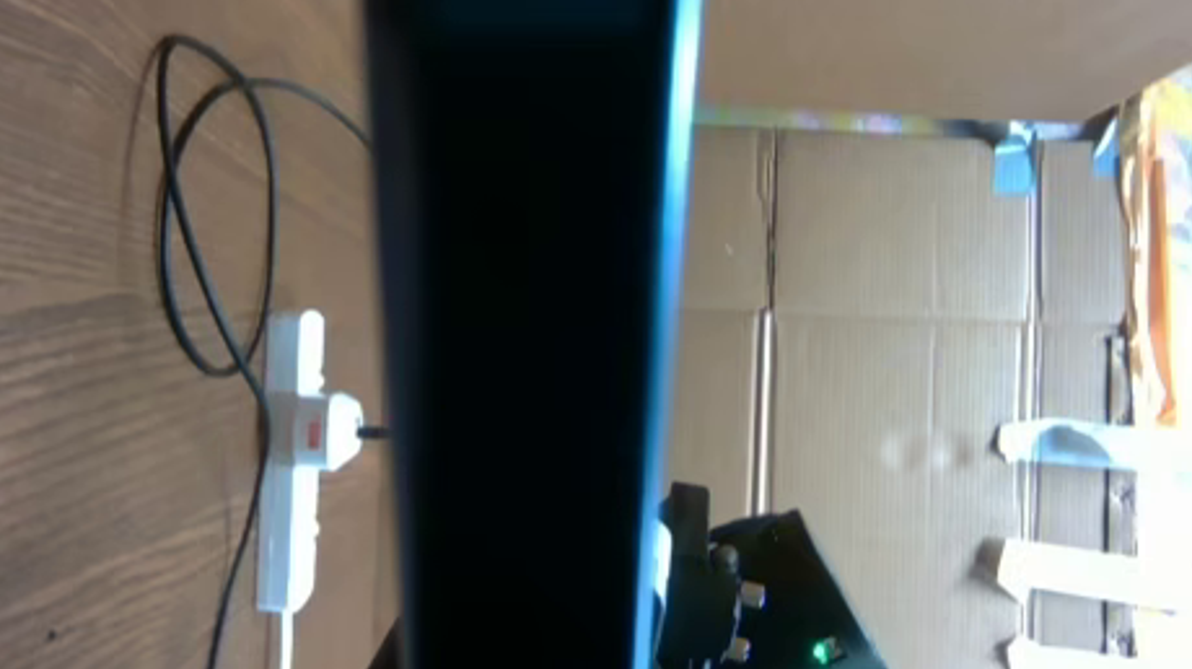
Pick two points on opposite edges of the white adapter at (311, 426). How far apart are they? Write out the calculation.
True size ≈ 20.8 cm
Edges: (303, 604), (317, 311)
Apparent size = √((317 - 303)² + (604 - 311)²) = 293 px
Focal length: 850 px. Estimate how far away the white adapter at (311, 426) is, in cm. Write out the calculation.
Depth = focal length × true size / apparent size = 850 × 20.8 / 293 = 60.3 cm
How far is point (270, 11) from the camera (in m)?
0.556
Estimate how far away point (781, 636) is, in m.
0.266
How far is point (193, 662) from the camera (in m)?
0.470
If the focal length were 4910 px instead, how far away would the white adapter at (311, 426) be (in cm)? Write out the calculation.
Depth = focal length × true size / apparent size = 4910 × 20.8 / 293 = 348.6 cm
